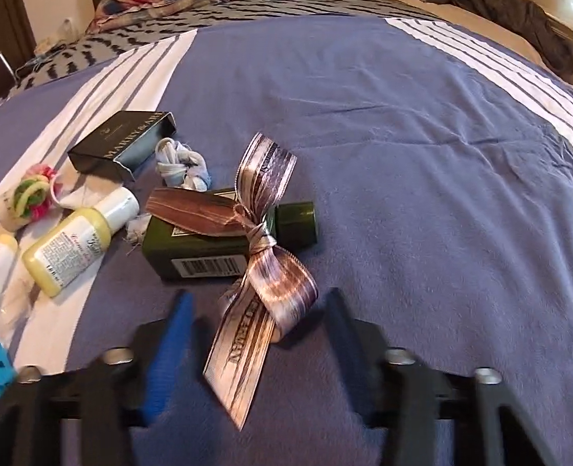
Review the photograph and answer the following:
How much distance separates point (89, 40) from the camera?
96.2cm

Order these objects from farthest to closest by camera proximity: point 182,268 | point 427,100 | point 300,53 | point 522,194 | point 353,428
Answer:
point 300,53 > point 427,100 > point 522,194 > point 182,268 > point 353,428

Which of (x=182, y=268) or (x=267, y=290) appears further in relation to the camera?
(x=182, y=268)

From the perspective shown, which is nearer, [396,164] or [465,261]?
[465,261]

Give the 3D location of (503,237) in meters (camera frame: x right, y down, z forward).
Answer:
(0.129, 0.004, 0.155)

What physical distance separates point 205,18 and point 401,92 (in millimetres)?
774

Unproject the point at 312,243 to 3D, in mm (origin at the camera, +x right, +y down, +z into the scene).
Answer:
(12, 5, 148)

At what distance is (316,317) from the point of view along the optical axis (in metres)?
0.13

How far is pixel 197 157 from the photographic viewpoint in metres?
0.19

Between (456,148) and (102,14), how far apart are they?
4.963 feet

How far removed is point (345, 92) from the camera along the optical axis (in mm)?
293

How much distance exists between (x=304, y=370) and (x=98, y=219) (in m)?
0.14

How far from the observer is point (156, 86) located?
1.178 ft

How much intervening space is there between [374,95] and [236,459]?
314 mm

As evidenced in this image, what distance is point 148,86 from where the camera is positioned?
0.37 m

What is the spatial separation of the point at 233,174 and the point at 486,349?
179 millimetres

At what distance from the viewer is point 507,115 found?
272 millimetres

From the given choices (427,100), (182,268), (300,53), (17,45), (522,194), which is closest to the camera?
(182,268)

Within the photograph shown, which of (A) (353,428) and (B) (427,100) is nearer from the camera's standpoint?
(A) (353,428)

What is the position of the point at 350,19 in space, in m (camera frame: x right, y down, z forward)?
(0.163, -0.492, 0.603)

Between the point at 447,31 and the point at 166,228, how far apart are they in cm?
78.0

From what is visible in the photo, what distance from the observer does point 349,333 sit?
91 millimetres

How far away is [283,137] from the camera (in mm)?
233
